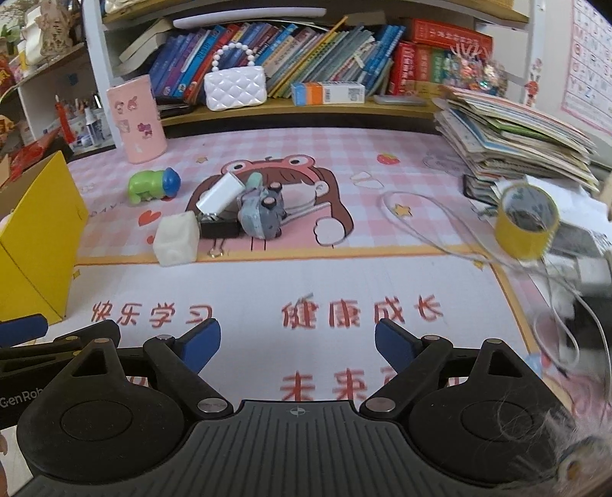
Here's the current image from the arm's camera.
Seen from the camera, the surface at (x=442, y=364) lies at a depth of 73 millimetres.
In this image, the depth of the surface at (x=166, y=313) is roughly 233 millimetres.
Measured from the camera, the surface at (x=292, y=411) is 54 millimetres away.
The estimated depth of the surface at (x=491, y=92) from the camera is 453 millimetres.
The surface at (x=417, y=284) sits 244 millimetres from the camera.
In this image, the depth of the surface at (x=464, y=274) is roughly 248 millimetres.
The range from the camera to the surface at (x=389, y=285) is 246 millimetres.
